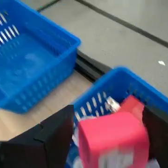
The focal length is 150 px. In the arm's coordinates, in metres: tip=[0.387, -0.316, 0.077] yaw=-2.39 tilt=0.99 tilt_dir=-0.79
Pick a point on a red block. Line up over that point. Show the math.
Red block: pixel (113, 133)
Spot straight below the gripper: (107, 111)
Offset right in the image ≈ 0.003 m
Offset up in the image ≈ -0.018 m
Image right, in the arm's axes = (cos(yaw), sin(yaw)) = (cos(-2.39), sin(-2.39)) = (-0.731, -0.683)
Image up, in the arm's axes = (-sin(yaw), cos(yaw)) = (0.683, -0.731)
Move = offset right · image right + offset up · image up = 0.003 · (-0.731, -0.683) + (-0.018) · (0.683, -0.731) = (-0.014, 0.011) m
New position = tip + move = (0.387, -0.316) + (-0.014, 0.011) = (0.373, -0.305) m
Distance to move = √((-0.014)² + 0.011²) = 0.018 m
Lined up to begin with (within 0.02 m)? 0.018 < 0.02, so yes
